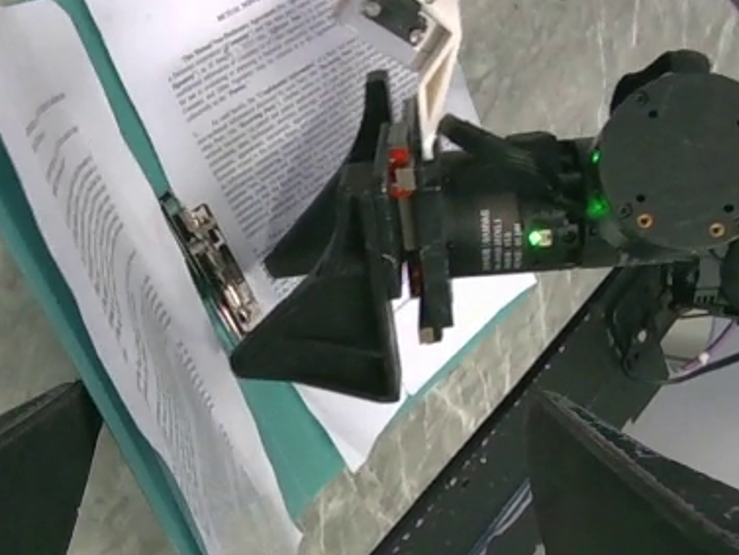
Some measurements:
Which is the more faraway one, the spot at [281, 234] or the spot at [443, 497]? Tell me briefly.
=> Looks like the spot at [443, 497].
